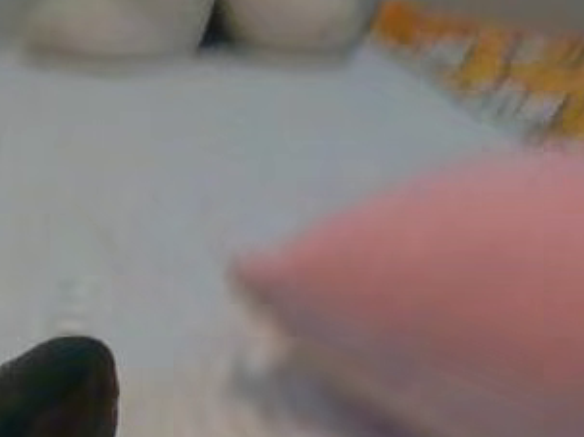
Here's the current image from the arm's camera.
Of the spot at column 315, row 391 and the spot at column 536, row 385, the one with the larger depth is the spot at column 315, row 391.
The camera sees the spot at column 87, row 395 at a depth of 3.6 inches.
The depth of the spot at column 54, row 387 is 3.4 inches.
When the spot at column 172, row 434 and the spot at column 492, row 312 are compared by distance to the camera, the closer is the spot at column 492, row 312.
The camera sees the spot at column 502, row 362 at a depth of 11.7 inches.
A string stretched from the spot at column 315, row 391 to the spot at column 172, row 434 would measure 3.3 inches.
